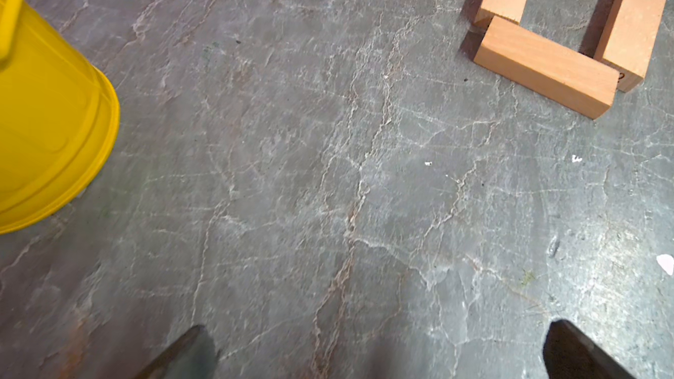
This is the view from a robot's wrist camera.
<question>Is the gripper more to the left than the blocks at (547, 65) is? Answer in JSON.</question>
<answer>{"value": true}</answer>
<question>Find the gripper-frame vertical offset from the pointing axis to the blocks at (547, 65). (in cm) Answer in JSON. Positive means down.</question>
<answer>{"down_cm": -3.9}</answer>
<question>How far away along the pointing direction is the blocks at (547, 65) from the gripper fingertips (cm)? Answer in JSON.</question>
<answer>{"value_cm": 12.7}</answer>
